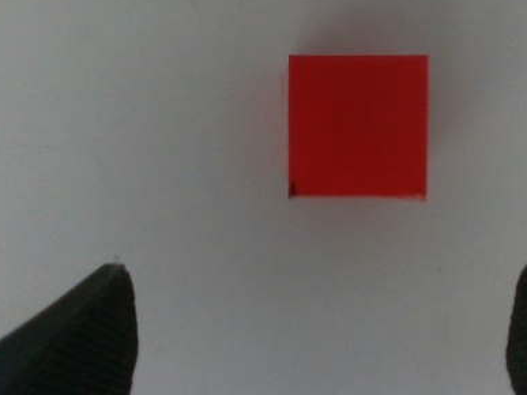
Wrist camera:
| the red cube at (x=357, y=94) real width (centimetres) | 4.8 |
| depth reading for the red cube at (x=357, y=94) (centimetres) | 21.2 |
